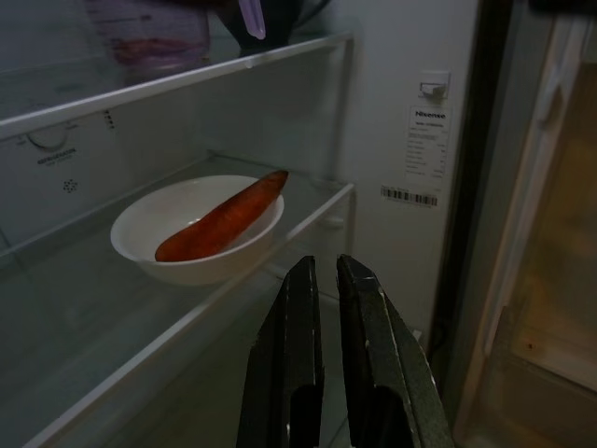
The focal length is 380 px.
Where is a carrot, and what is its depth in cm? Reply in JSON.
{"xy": [224, 216], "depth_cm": 33.1}
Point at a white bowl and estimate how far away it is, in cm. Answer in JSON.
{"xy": [163, 213], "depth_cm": 37.3}
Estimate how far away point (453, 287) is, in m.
0.488
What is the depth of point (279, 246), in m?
0.367
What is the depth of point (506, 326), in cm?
42.2
